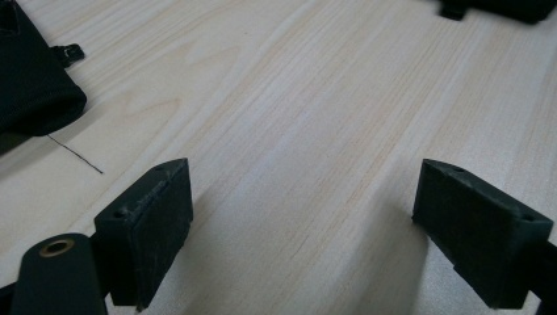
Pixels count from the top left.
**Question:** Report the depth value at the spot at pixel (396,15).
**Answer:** 0.158 meters

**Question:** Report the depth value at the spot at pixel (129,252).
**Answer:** 0.061 meters

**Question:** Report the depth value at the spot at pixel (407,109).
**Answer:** 0.128 meters

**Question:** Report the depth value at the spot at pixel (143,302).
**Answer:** 0.065 meters

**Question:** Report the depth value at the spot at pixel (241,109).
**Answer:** 0.128 meters

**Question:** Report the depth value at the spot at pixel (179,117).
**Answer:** 0.126 meters

